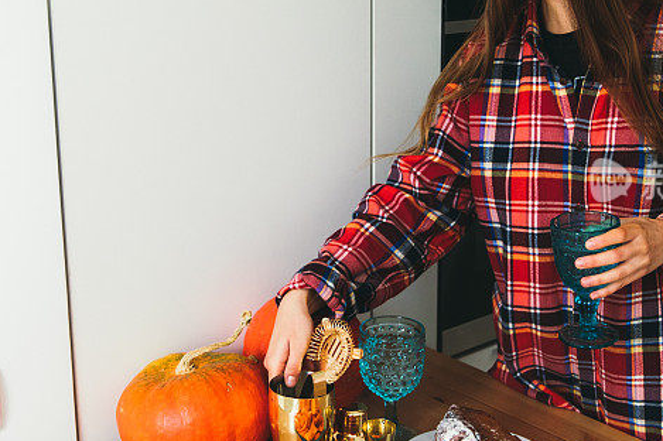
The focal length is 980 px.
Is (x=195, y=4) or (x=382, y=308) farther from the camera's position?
(x=382, y=308)

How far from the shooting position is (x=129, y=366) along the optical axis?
53.3 inches

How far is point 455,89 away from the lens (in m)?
1.45

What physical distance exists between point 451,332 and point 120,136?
0.78m

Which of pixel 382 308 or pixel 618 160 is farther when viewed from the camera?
pixel 382 308

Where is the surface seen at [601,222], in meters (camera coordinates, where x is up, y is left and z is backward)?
(0.00, -0.34, -1.24)

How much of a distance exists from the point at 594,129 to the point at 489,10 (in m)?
0.24

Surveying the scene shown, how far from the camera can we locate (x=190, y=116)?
1.34m

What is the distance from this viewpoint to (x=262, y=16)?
4.53 ft

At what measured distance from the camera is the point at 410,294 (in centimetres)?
169

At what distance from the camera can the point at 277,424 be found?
1234mm

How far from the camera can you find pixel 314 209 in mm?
1520

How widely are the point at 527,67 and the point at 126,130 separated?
0.58 metres

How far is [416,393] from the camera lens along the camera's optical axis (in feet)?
4.83

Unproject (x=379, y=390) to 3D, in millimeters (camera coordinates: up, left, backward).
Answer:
(-220, -62, -1277)

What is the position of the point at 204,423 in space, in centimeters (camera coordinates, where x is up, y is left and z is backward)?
(-25, 16, -121)

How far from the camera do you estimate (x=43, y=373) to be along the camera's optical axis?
4.19ft

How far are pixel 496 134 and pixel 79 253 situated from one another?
614 mm

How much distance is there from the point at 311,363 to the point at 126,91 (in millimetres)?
428

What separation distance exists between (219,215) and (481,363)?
70cm

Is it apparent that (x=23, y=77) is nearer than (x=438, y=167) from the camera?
Yes
